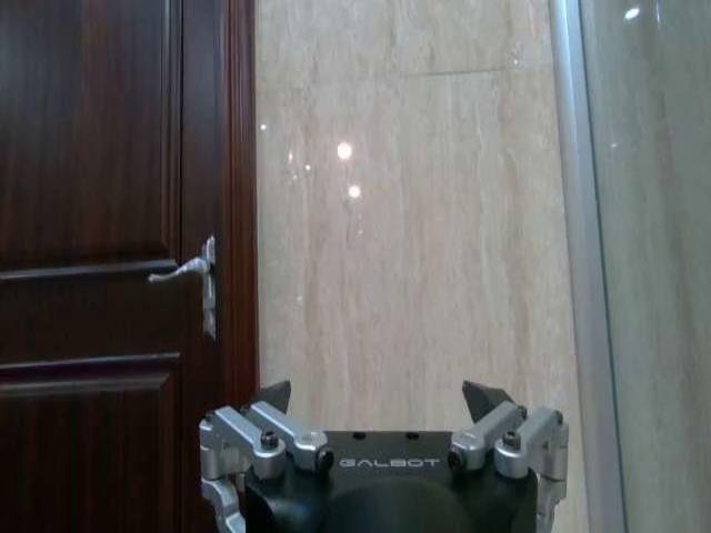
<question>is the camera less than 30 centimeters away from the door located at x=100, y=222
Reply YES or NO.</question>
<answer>NO</answer>
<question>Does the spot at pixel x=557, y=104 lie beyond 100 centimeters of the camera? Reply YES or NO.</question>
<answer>NO</answer>
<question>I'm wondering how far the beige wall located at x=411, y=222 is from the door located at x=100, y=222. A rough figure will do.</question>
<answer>About 61 centimeters</answer>
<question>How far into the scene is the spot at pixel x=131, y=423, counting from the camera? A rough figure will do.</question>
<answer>About 66 centimeters</answer>
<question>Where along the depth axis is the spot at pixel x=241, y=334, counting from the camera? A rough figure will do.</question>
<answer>About 55 centimeters</answer>
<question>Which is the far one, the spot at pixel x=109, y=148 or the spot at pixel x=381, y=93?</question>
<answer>The spot at pixel x=109, y=148</answer>
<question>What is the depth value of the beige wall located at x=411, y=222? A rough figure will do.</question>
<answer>About 57 centimeters</answer>
